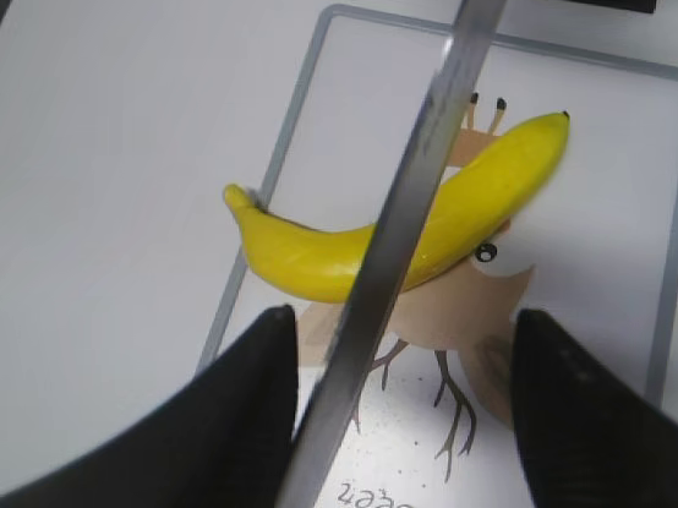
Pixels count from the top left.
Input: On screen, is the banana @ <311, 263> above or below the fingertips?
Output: The banana @ <311, 263> appears above the fingertips in the photo.
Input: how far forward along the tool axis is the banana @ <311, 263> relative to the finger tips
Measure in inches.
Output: 6.0 inches ahead.
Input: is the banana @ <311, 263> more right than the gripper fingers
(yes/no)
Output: No.
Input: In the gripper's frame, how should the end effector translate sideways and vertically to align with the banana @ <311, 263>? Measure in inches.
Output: You'd move 1.7 inches left and 2.2 inches down.
